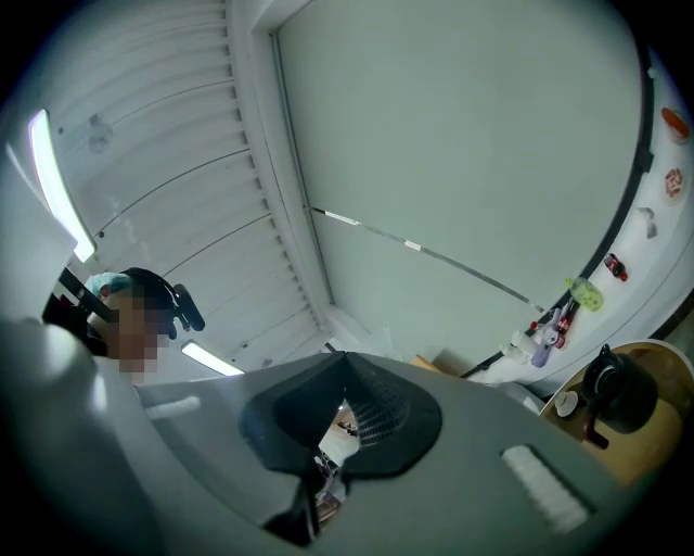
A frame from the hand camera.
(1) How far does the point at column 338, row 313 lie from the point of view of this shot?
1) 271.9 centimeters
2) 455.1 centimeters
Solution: 1
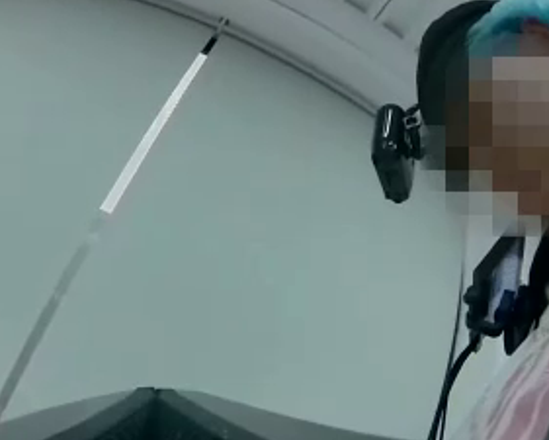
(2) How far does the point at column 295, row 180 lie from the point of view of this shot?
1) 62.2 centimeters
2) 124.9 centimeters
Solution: 2
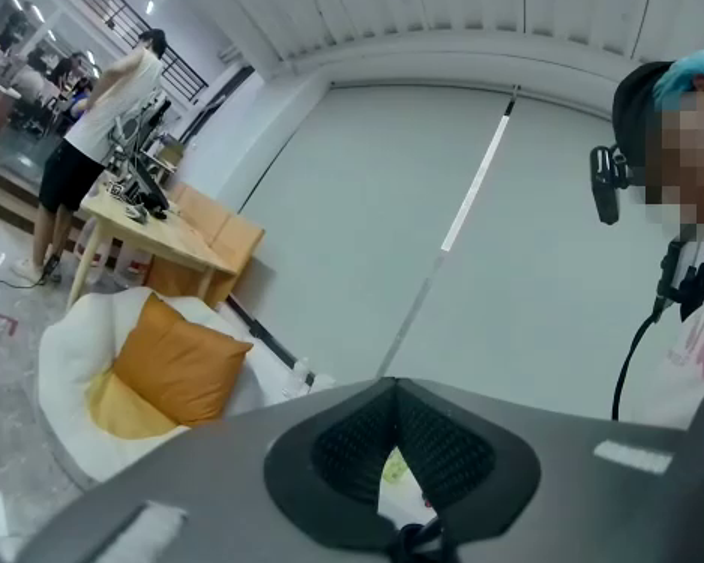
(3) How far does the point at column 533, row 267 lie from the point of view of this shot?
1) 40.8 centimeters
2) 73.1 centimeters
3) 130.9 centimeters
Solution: 2
